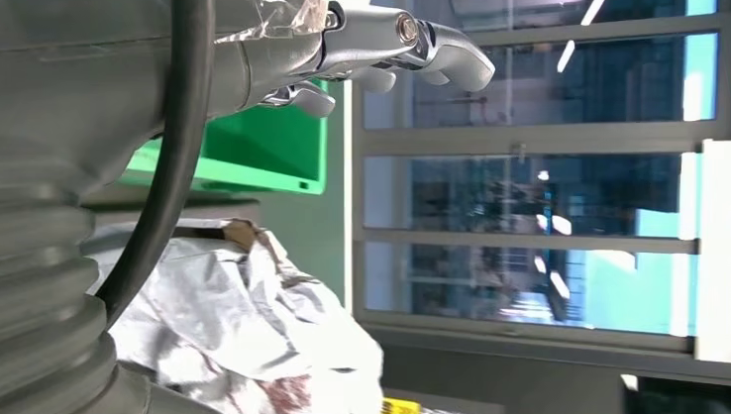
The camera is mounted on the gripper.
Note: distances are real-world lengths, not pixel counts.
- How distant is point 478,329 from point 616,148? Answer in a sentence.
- The distance is about 1.28 m.
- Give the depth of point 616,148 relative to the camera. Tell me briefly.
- About 2.21 m.
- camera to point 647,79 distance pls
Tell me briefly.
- Maybe 2.15 m.
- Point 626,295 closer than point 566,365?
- No
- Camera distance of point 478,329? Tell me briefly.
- Around 2.56 m.
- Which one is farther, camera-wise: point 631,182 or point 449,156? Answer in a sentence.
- I'd go with point 449,156.
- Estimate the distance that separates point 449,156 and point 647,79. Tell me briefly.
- Around 1.11 m.
